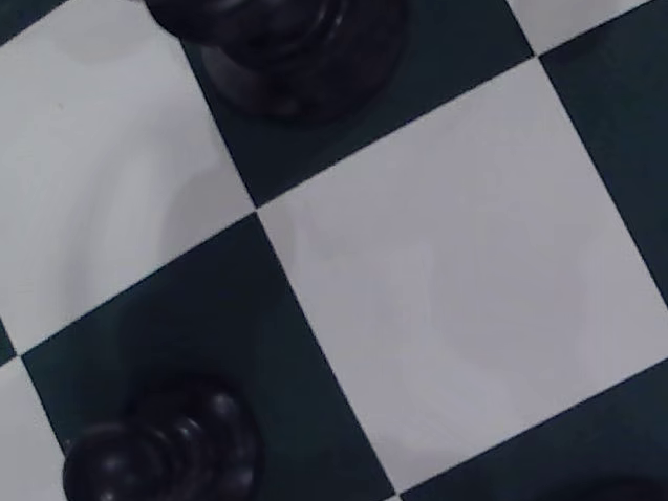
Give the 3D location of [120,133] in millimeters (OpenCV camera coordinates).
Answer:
(-27, -15, 157)

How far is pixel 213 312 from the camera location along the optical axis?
6.03 inches

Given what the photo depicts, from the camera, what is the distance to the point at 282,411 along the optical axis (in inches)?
5.94

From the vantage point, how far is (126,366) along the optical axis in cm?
15.6

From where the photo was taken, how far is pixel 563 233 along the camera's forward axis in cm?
14.4

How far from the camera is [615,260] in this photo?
0.14 meters

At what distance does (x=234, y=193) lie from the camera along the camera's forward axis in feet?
0.50

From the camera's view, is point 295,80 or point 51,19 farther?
point 51,19

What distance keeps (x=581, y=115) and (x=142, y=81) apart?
0.177 feet

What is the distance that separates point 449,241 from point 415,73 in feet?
0.07

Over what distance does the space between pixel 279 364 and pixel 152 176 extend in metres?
0.03

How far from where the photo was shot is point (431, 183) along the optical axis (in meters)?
0.15

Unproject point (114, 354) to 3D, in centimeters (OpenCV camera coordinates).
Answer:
(-2.7, 1.2, 15.6)

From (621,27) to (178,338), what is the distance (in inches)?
2.49

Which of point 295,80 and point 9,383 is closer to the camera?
point 295,80

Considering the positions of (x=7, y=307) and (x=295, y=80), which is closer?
(x=295, y=80)

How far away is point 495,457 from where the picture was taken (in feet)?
0.47

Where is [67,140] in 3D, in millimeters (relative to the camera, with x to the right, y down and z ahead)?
(-34, -14, 158)

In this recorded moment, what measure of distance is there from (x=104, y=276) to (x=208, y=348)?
1.7 centimetres

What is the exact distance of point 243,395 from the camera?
151mm

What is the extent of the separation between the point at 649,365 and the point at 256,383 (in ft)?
0.15
